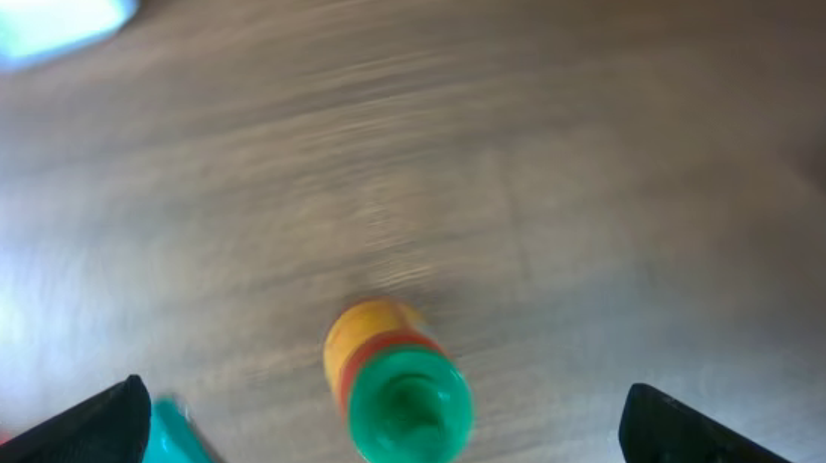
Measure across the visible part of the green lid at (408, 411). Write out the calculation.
Physical size ≈ 4.4 cm
Edges: (348, 411), (471, 411)
Size in the image = 471 − 348 = 123 px
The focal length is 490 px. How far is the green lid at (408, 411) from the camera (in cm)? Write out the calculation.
Distance = focal length × physical size / size in the image = 490 × 4.4 / 123 = 17.5 cm
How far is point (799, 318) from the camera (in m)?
0.334
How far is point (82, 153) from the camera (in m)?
0.299
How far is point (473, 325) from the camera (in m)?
0.312
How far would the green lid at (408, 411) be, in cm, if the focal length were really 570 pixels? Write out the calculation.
Distance = focal length × physical size / size in the image = 570 × 4.4 / 123 = 20.4 cm
